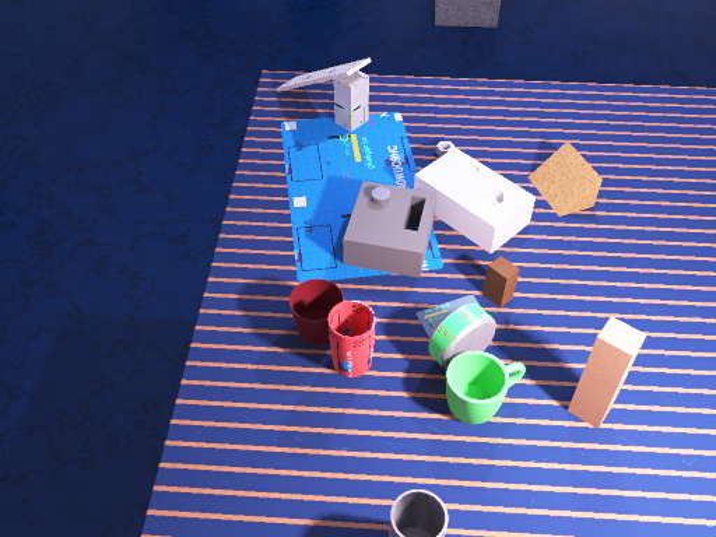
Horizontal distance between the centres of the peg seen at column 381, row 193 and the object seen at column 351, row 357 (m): 0.246
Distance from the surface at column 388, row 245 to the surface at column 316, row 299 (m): 0.122
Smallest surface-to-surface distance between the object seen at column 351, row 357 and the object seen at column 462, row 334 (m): 0.066
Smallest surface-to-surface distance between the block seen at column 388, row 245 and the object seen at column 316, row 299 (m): 0.082
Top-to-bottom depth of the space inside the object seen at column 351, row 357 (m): 0.082
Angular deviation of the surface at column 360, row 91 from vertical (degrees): 1
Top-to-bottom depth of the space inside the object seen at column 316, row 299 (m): 0.053
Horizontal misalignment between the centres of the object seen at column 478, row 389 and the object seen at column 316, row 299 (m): 0.222
